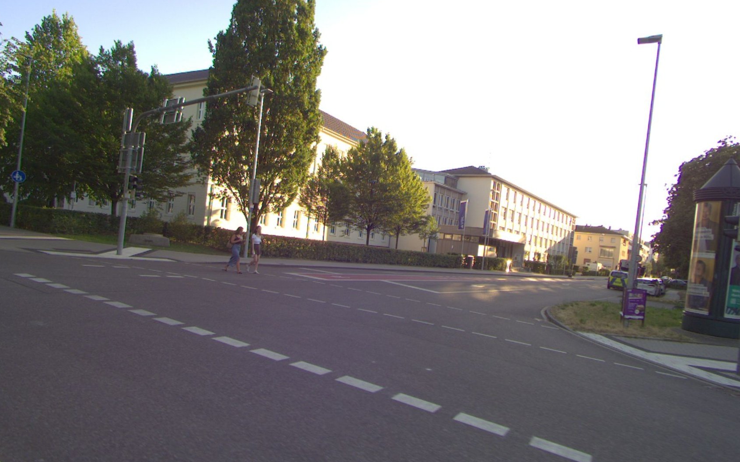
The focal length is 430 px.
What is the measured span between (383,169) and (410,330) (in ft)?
95.3

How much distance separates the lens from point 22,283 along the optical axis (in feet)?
27.2

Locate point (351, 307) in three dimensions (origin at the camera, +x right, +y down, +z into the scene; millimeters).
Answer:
(-442, 1833, 10652)

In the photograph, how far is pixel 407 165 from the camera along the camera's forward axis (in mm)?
39622

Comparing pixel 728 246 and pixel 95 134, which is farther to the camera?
pixel 95 134

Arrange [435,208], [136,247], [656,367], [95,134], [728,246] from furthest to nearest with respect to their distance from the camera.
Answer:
[435,208], [95,134], [136,247], [728,246], [656,367]

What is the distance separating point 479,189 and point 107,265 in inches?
2413

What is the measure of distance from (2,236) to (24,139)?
742 cm

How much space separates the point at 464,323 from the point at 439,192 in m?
55.2

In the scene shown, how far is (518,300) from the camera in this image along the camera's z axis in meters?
19.1

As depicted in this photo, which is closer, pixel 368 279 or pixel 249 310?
pixel 249 310

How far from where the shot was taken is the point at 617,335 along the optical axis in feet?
39.3

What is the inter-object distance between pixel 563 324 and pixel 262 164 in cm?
1900

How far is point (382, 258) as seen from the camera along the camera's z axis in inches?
1307

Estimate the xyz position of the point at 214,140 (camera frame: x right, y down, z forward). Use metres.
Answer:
(-9.74, -5.42, 27.40)

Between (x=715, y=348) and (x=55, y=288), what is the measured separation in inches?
622

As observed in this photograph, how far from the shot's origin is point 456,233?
5538 cm

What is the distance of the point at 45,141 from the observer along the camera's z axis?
905 inches

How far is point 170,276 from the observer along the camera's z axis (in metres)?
12.2

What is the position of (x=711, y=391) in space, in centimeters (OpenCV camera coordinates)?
(570, 258, 707)

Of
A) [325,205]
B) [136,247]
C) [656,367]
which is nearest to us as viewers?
[656,367]

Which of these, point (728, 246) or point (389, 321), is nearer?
point (389, 321)

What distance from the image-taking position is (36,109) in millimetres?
24978
